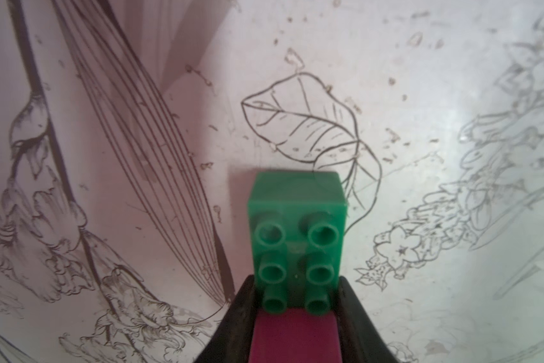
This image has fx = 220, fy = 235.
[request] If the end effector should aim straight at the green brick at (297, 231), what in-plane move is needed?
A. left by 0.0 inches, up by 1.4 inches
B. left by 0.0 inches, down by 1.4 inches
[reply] A
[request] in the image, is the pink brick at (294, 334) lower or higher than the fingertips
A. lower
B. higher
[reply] A
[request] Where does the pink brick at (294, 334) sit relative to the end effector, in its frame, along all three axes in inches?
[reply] left by 0.0 inches, down by 0.1 inches, back by 0.6 inches
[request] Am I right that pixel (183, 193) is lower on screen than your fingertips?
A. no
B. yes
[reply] A
